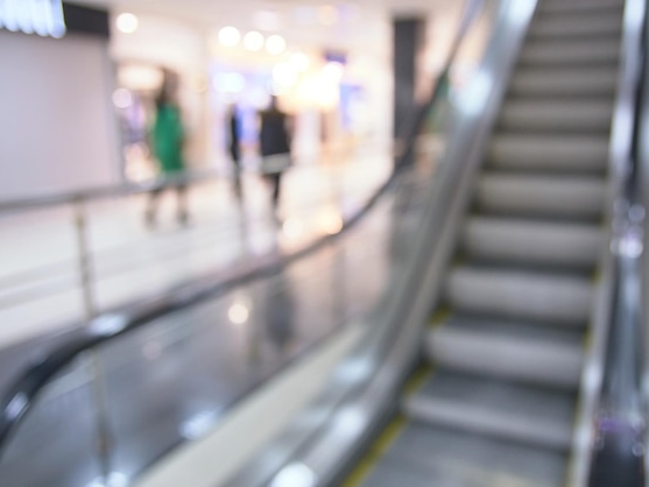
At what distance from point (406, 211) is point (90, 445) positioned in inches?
84.7

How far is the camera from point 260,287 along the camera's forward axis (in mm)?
4126

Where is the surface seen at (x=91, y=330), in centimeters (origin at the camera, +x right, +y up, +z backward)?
(-65, -24, -162)

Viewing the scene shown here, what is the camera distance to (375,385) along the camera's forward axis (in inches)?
85.6

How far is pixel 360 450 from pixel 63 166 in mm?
1840

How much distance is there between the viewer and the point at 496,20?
3489 millimetres

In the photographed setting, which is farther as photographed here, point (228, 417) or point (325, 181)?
point (325, 181)

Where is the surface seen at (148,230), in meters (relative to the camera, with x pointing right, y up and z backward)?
(-1.57, 0.12, -5.14)

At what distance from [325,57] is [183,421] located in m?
7.93

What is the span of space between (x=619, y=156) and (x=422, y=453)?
1.24 m

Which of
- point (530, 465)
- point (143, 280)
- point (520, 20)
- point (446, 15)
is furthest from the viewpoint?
point (446, 15)

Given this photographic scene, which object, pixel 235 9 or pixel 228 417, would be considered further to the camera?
pixel 235 9

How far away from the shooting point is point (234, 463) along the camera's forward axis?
2591 millimetres

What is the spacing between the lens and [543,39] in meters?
3.76

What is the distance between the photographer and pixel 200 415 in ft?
9.25

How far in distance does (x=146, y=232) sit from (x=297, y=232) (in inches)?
74.3

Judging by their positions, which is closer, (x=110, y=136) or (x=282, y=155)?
(x=110, y=136)

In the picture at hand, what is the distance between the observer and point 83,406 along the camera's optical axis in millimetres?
2834

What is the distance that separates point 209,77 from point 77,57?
393cm

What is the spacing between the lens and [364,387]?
2.15m

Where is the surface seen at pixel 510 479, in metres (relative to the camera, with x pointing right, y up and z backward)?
(0.61, -0.77, -1.85)

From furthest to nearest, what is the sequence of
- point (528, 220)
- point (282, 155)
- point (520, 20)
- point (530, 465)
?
point (282, 155) > point (520, 20) > point (528, 220) > point (530, 465)

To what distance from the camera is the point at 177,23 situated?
4.26m
